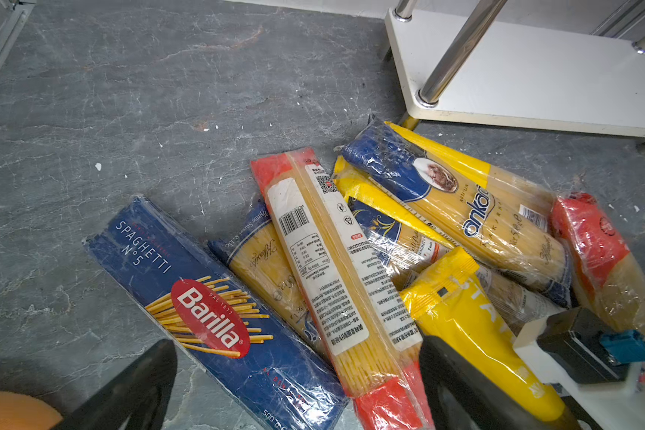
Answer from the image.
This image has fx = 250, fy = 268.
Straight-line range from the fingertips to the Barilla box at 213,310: 14.3 cm.
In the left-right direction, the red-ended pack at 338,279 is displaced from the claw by 3.5 cm right.
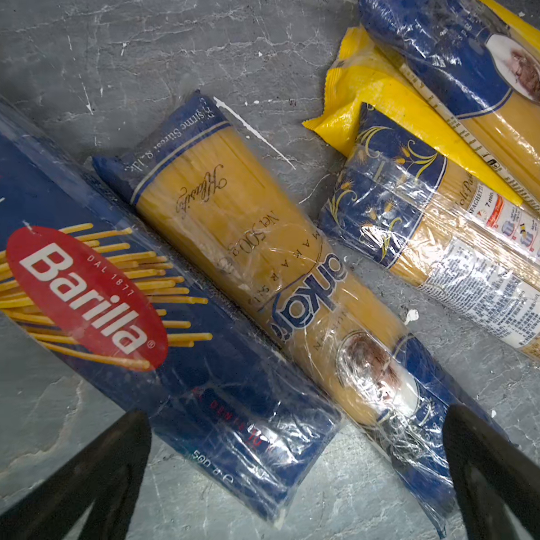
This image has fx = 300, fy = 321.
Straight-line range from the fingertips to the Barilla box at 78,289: 11.1 cm.
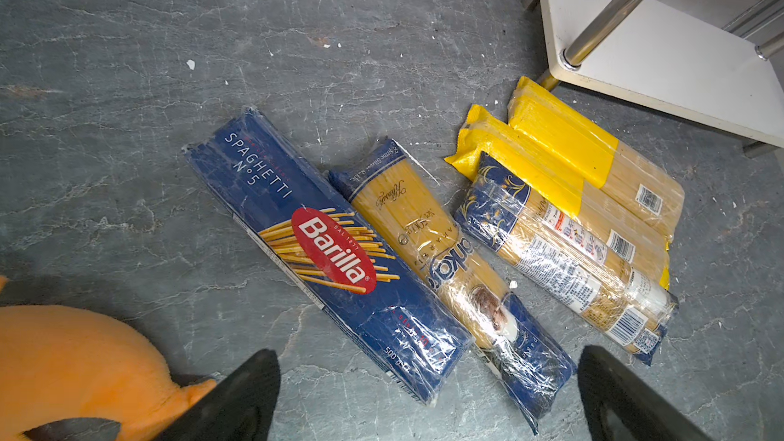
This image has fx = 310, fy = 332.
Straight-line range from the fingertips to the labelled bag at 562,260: 26.5 cm.
